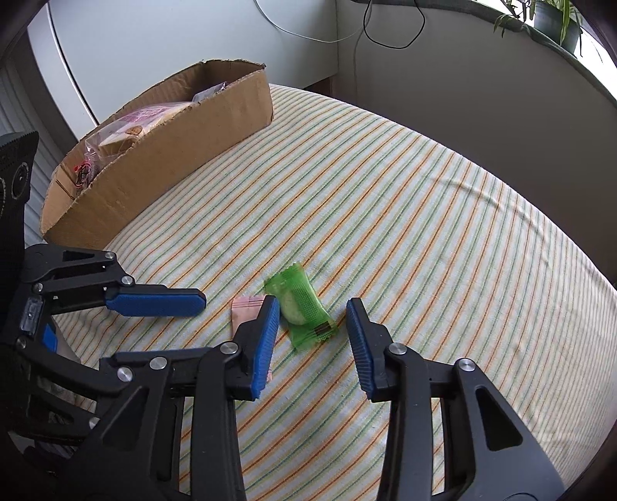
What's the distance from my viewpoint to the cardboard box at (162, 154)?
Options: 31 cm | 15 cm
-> 15 cm
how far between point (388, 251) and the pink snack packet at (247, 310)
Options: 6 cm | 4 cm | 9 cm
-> 9 cm
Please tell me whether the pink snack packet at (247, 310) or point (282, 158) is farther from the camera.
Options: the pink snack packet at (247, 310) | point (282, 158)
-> point (282, 158)
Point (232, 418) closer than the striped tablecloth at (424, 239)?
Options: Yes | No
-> Yes
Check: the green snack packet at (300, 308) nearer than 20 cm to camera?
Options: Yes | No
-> Yes
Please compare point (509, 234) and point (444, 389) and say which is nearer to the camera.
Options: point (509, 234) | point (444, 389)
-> point (444, 389)
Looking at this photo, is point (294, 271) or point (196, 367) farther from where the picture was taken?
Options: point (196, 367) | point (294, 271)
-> point (294, 271)
